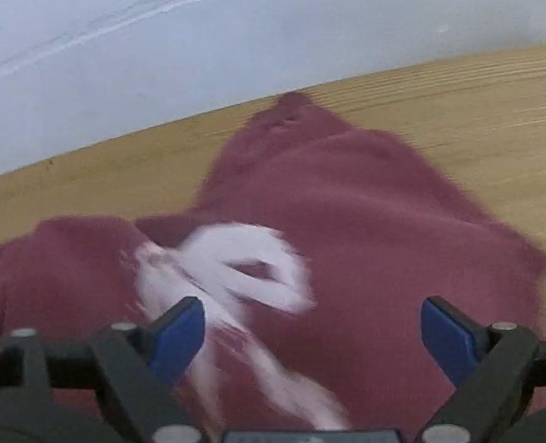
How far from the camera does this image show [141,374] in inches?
3.16

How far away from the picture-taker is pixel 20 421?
6.0cm

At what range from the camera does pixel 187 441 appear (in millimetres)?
61

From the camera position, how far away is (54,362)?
0.291ft

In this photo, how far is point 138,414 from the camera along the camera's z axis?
0.068 metres

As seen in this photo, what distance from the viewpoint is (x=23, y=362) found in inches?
3.24
